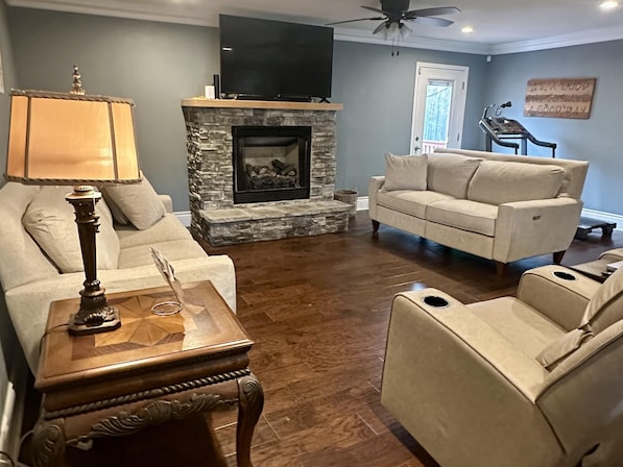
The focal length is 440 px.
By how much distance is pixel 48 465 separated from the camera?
1.19m

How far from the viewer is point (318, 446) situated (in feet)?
5.91

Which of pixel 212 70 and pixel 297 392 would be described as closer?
pixel 297 392

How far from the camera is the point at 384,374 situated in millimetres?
1809

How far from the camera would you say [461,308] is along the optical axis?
1.56m

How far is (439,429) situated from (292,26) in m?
4.46

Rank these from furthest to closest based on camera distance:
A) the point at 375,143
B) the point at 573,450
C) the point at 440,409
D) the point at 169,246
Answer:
the point at 375,143 → the point at 169,246 → the point at 440,409 → the point at 573,450

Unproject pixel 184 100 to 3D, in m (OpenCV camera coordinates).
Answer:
(-1.31, -1.37, 4.60)

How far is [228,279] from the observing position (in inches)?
82.1

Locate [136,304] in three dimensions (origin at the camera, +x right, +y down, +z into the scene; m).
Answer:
(-0.64, 0.26, 1.62)

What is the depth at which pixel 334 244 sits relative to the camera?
458 centimetres

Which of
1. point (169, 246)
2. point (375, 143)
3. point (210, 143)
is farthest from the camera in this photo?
point (375, 143)

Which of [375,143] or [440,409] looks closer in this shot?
[440,409]

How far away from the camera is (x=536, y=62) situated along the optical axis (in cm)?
617

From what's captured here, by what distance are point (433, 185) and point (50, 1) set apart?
4145mm

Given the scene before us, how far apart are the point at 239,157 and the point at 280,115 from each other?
0.66 metres

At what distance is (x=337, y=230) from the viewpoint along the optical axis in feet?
16.6

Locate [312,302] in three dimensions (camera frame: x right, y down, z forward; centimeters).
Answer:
(1, 49, 316)

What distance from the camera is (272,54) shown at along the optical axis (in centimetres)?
480

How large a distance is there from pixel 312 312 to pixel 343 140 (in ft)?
11.4

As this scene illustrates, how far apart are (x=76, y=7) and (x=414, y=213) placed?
381 centimetres

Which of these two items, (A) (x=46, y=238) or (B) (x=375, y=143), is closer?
(A) (x=46, y=238)

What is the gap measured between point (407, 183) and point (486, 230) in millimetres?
1272
